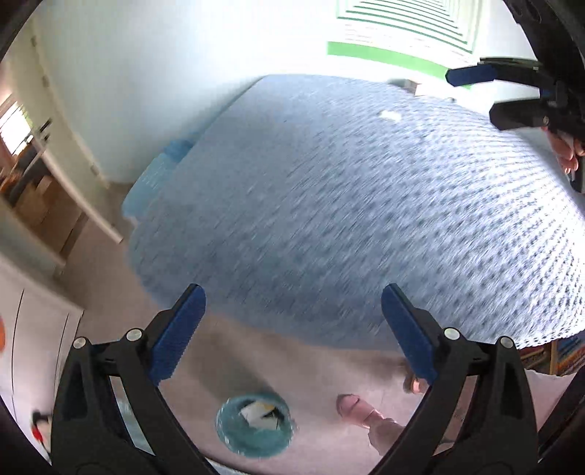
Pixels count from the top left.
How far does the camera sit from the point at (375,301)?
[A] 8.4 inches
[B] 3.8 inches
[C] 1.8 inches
A

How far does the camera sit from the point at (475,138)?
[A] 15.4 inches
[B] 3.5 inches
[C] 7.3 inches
A

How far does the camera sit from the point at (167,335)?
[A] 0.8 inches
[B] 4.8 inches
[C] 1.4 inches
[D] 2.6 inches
D

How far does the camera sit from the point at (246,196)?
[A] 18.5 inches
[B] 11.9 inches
B

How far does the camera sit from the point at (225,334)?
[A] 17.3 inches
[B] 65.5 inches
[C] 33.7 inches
C

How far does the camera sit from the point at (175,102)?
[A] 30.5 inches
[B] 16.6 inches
A

